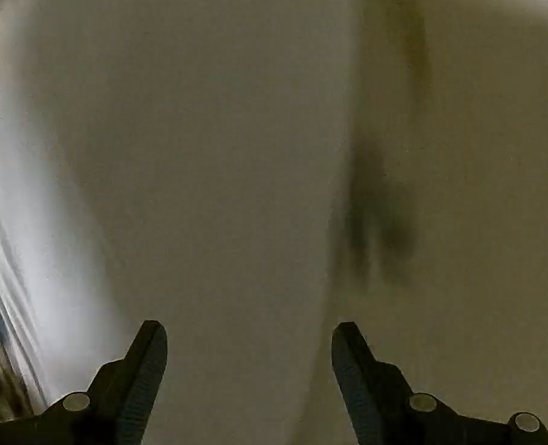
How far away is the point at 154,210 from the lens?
156 mm

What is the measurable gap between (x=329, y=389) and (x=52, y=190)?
17.2 centimetres

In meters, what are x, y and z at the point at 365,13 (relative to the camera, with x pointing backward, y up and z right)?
(-0.109, 0.071, 0.032)

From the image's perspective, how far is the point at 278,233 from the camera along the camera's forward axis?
0.14 m

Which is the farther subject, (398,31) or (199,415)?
(199,415)

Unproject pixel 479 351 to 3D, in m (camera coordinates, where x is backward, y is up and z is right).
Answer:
(-0.126, -0.051, 0.083)

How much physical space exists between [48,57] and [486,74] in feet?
0.65

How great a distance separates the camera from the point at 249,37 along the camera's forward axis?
4.89 inches

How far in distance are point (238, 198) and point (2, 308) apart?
23.6 centimetres

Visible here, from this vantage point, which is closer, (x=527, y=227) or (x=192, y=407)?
(x=527, y=227)

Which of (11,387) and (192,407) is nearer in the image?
(192,407)

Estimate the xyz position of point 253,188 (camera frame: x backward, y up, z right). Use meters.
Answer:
(-0.139, 0.013, -0.008)

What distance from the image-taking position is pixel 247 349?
160mm

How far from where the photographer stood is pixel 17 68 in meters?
0.16

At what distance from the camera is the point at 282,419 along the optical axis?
16.6 cm

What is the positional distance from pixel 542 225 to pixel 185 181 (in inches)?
5.46

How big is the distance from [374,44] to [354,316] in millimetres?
101

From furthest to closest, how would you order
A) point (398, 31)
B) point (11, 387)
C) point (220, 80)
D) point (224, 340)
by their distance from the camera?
point (11, 387)
point (224, 340)
point (220, 80)
point (398, 31)

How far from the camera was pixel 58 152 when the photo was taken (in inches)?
6.54

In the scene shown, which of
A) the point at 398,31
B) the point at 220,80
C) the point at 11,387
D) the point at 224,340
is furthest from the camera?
the point at 11,387

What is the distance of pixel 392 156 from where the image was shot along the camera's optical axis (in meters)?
0.12

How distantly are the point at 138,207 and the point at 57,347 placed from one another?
0.14 meters

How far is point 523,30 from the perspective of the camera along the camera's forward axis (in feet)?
0.30
